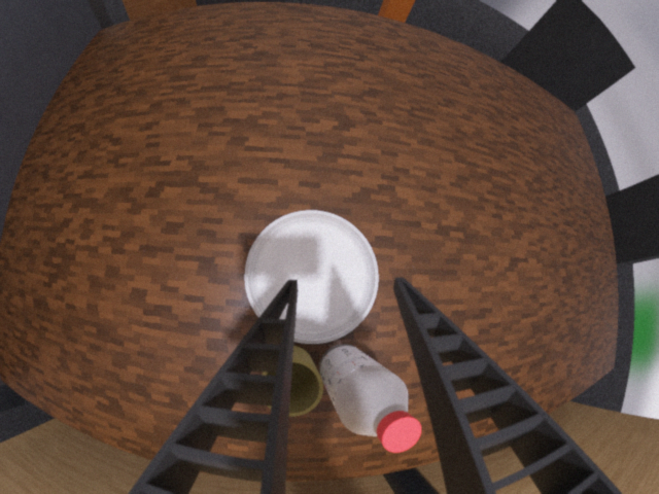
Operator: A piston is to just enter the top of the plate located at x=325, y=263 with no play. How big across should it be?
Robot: 0.170 metres
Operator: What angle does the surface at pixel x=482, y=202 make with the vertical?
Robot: 90 deg
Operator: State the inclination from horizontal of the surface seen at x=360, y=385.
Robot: 63 deg
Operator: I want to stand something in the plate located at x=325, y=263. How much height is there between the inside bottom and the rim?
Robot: 0.015 metres
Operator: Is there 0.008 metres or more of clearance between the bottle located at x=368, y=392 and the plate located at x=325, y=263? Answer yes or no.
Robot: yes
